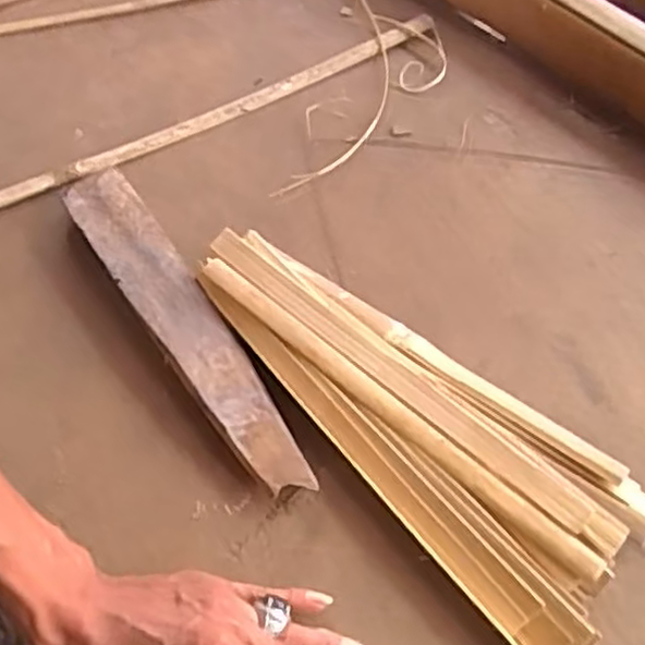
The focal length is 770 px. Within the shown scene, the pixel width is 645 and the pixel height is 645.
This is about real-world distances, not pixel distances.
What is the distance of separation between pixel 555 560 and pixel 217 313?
292 millimetres

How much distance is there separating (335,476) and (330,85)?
408 mm

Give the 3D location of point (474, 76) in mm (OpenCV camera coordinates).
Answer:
(153, -247, 763)

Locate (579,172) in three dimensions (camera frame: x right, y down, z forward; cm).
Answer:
(22.9, -13.4, 67.5)

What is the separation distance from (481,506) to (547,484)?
0.153 feet

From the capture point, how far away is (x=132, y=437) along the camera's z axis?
0.565 meters

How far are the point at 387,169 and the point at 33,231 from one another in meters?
0.310

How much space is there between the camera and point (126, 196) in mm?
660

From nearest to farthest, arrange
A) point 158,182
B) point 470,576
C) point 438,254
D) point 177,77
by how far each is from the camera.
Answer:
point 470,576, point 438,254, point 158,182, point 177,77

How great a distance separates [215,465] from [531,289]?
27.6 cm

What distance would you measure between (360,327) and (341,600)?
0.629ft

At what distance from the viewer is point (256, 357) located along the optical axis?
56.9cm

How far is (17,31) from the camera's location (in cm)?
81.6

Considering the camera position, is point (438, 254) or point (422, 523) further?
point (438, 254)

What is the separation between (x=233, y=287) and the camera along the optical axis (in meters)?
0.592

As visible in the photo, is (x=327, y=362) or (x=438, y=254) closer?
(x=327, y=362)

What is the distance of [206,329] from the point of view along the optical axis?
1.911 feet

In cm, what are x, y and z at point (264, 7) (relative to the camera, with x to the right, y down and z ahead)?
(-6.3, -34.3, 83.5)

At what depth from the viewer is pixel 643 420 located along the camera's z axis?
0.553 meters

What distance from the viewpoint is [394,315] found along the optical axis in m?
0.613

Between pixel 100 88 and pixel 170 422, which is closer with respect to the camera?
pixel 170 422

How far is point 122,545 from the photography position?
0.529 metres

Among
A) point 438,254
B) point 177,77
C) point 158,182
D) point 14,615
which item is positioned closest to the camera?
point 14,615
